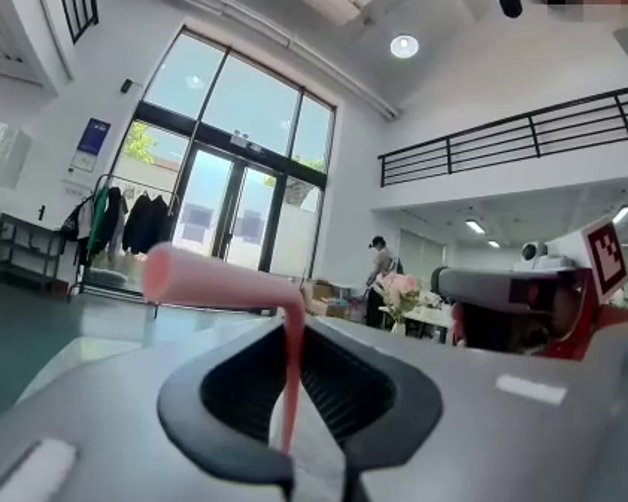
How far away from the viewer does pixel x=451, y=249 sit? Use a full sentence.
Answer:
Pixel x=451, y=249 sits 6.34 m from the camera.
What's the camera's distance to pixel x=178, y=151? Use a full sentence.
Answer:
In this image, the depth of pixel x=178, y=151 is roughly 2.59 m.
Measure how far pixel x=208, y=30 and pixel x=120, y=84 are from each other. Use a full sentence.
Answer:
The vector from pixel x=208, y=30 to pixel x=120, y=84 has a length of 1.81 m.
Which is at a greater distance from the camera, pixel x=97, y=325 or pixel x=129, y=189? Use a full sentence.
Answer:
Looking at pixel x=97, y=325 and pixel x=129, y=189, the one further back is pixel x=129, y=189.
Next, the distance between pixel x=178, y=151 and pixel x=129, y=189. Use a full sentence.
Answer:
In the real scene, pixel x=178, y=151 and pixel x=129, y=189 are separated by 0.87 m, point to point.
